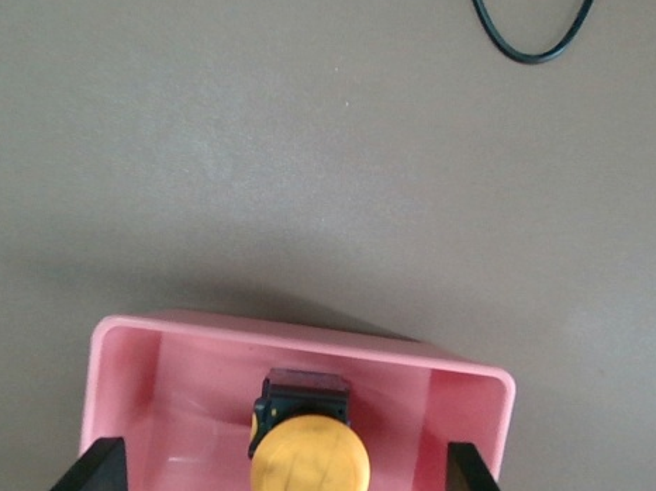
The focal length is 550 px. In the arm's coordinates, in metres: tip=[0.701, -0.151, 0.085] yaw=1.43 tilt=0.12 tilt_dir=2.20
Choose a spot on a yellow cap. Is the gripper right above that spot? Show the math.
Yellow cap: at (310, 476)
Spot straight below the gripper: (290, 442)
Offset right in the image: about 0.006 m
Offset up in the image: about -0.010 m
Image right, in the arm's axes = (cos(yaw), sin(yaw)) = (cos(1.43), sin(1.43)) = (0.140, 0.990)
Image up, in the arm's axes = (-sin(yaw), cos(yaw)) = (-0.990, 0.140)
Move = offset right * image right + offset up * image up = 0.006 * (0.140, 0.990) + (-0.010) * (-0.990, 0.140) = (0.011, 0.005) m
Target = tip + move = (0.701, -0.151) + (0.011, 0.005) = (0.712, -0.146) m
Distance to move = sqrt(0.011^2 + 0.005^2) = 0.012 m
Lined up (within 0.02 m)? 0.012 < 0.02, so yes
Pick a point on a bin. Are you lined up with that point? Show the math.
Bin: at (296, 336)
Spot straight below the gripper: (290, 442)
Offset right in the image: about 0.004 m
Offset up in the image: about 0.029 m
Image right, in the arm's axes = (cos(yaw), sin(yaw)) = (cos(1.43), sin(1.43)) = (0.140, 0.990)
Image up, in the arm's axes = (-sin(yaw), cos(yaw)) = (-0.990, 0.140)
Move = offset right * image right + offset up * image up = 0.004 * (0.140, 0.990) + 0.029 * (-0.990, 0.140) = (-0.028, 0.008) m
Target = tip + move = (0.701, -0.151) + (-0.028, 0.008) = (0.673, -0.143) m
Distance to move = sqrt((-0.028)^2 + 0.008^2) = 0.029 m
Lined up (within 0.02 m)? 0.029 >= 0.02, so no
